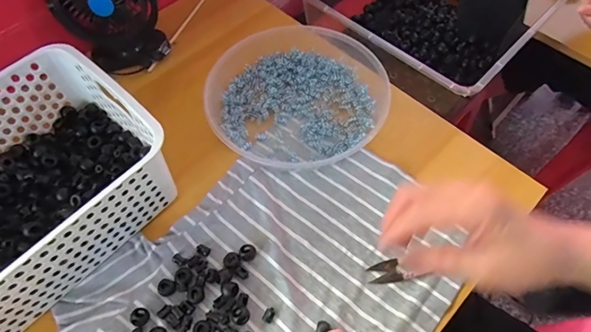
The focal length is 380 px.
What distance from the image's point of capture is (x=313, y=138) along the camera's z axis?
0.476m

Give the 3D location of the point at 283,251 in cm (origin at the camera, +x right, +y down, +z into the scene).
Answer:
(-1.3, 9.2, 41.1)

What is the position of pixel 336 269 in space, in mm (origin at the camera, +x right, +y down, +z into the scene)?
(43, 109, 403)

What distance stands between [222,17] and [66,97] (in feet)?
0.885

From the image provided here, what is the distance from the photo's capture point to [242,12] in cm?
61.9

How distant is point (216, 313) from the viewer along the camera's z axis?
0.378 m

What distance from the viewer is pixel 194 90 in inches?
22.07

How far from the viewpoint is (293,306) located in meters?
0.383

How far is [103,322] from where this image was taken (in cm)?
37.3

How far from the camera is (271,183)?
17.77 inches

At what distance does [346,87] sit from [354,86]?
0.010 m

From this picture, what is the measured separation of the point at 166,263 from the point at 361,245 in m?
0.210

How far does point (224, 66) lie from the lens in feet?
1.672

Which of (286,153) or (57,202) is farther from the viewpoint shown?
(286,153)

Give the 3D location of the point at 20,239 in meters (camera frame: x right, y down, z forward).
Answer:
(-0.263, 0.071, 0.364)

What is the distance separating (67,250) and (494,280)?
13.76 inches

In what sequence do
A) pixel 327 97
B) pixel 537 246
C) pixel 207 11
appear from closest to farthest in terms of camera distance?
pixel 537 246, pixel 327 97, pixel 207 11

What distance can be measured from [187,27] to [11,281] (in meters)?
0.425

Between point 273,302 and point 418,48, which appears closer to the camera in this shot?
point 273,302

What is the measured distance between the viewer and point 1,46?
1.625 feet

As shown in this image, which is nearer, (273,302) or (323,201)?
(273,302)

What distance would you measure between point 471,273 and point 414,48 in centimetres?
44.9

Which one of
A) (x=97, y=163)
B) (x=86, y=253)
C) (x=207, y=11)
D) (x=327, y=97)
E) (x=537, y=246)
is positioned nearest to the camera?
(x=537, y=246)
